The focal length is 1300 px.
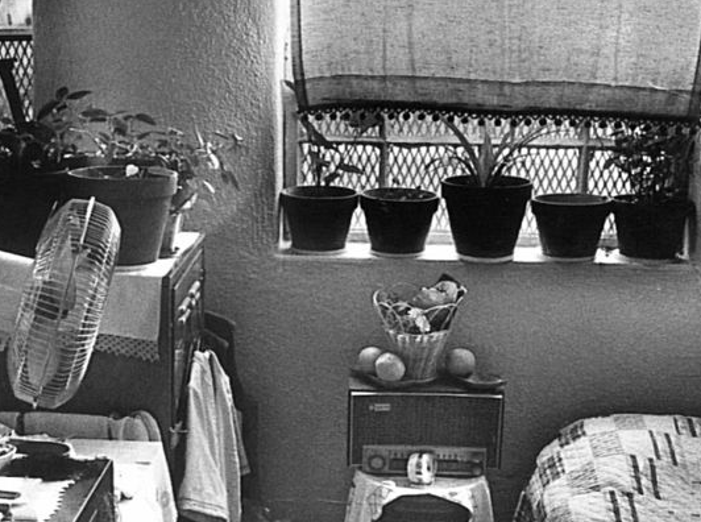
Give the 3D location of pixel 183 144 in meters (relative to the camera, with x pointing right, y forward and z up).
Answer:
(-0.46, 3.54, 0.32)

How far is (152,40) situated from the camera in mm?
3950

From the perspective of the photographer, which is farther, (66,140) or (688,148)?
(688,148)

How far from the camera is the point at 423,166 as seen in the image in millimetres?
4271

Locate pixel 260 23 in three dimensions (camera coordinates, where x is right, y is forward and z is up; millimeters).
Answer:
(-276, 3962, 722)

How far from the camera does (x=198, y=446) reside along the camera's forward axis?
3.32m

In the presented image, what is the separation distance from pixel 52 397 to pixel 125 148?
1.24 meters

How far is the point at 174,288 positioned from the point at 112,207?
260mm

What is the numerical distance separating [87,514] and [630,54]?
246 cm

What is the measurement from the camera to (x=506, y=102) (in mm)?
4108

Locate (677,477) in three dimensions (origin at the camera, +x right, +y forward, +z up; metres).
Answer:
(0.92, 3.75, -0.61)

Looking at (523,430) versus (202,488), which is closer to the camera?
(202,488)

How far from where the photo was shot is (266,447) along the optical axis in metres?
4.18

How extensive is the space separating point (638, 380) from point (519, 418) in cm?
39

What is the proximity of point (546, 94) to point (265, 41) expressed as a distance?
882 mm

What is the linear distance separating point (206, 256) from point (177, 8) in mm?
768

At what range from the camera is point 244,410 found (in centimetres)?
404

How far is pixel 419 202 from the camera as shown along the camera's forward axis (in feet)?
13.4

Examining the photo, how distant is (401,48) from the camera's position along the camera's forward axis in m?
4.07

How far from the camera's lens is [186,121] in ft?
13.1
